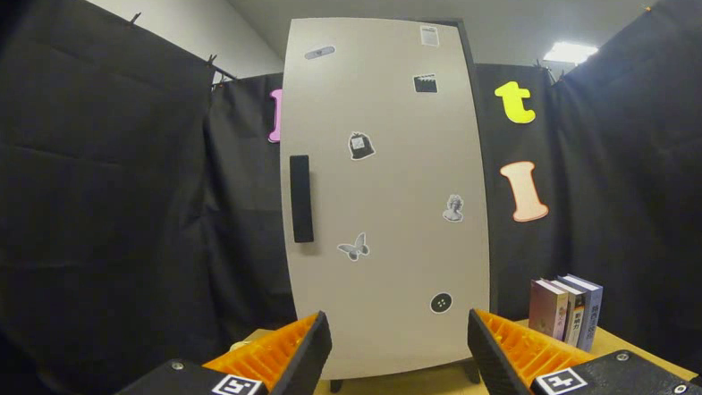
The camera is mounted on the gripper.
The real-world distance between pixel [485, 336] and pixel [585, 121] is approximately 1.384m.
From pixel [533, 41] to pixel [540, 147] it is 2.094m.
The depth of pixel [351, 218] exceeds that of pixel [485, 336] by 0.297m.
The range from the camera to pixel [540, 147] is 1.154m.
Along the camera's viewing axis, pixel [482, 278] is 0.426m out.
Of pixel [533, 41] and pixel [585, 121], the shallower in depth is pixel [585, 121].
